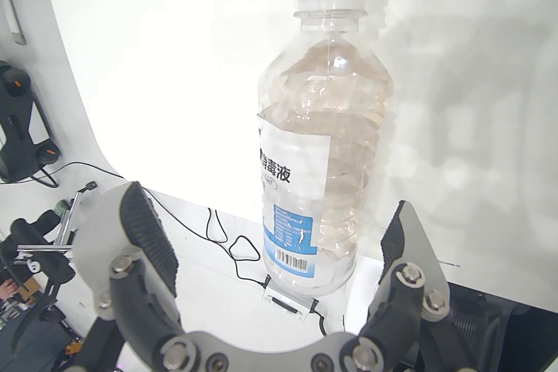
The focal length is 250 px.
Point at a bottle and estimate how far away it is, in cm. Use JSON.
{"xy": [323, 94], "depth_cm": 9.5}
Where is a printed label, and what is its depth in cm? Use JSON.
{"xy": [293, 160], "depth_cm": 11.0}
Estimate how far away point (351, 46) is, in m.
0.10
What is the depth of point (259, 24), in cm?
15.0
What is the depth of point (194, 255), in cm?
144.5
